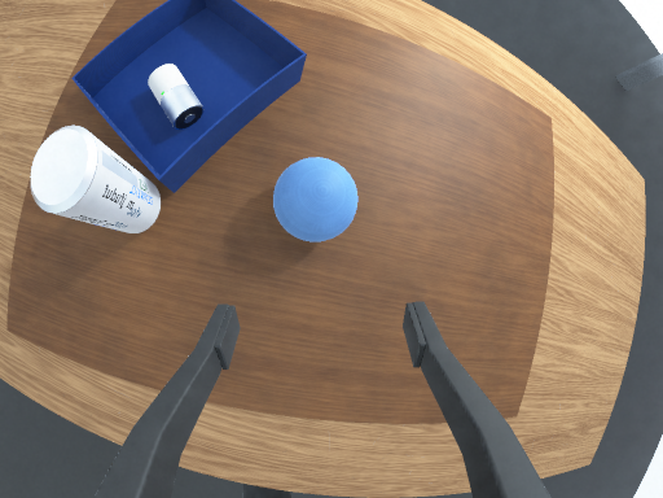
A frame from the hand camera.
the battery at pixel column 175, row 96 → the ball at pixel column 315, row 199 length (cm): 16
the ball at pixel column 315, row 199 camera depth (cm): 22
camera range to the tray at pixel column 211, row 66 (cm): 27
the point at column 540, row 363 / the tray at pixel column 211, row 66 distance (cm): 55
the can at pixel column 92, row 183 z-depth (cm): 14
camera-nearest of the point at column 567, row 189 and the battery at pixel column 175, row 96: battery at pixel column 175, row 96
